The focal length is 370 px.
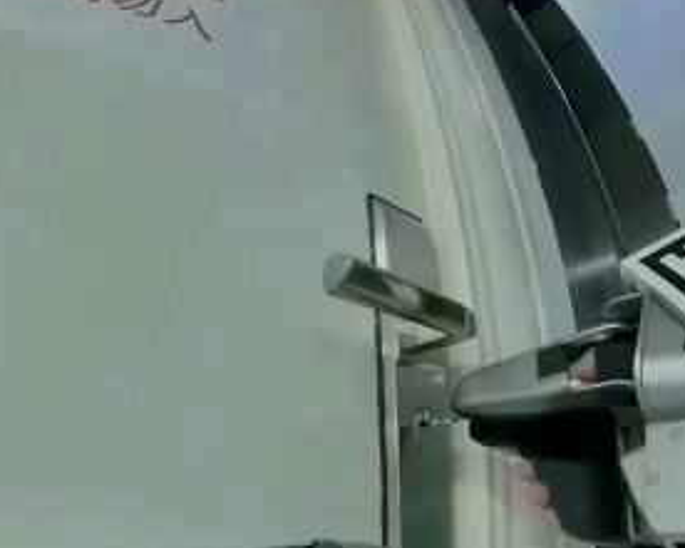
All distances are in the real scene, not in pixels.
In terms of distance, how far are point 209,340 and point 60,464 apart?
3.95 inches

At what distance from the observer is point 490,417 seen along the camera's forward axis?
201mm

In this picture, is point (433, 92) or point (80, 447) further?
point (433, 92)

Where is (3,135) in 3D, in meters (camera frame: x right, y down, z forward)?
(-0.187, -0.091, 0.166)

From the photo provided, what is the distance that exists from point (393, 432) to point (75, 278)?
222 millimetres

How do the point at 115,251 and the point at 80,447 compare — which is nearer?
the point at 80,447

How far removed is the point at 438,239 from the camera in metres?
0.38

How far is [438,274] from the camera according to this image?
0.36 m

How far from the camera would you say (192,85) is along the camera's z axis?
265 mm

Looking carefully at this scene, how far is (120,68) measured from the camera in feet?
0.76

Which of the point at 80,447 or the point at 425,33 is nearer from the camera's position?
the point at 80,447

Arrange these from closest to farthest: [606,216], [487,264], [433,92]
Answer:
[487,264], [433,92], [606,216]

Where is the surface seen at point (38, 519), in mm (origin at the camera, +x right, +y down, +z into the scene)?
(-134, 102, 109)

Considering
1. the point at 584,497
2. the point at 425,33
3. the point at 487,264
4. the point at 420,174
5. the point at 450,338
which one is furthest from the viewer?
the point at 425,33

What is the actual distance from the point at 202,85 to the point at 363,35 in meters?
0.30

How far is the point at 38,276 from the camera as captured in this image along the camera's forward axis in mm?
154

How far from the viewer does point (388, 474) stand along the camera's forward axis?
0.765ft

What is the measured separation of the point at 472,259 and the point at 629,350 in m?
0.20

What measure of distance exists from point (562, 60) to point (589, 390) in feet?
2.99

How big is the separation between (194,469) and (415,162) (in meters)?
0.37

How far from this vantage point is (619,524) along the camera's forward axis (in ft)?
0.46

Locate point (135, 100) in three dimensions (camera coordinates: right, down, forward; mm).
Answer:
(-134, -123, 229)

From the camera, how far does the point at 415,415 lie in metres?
0.26
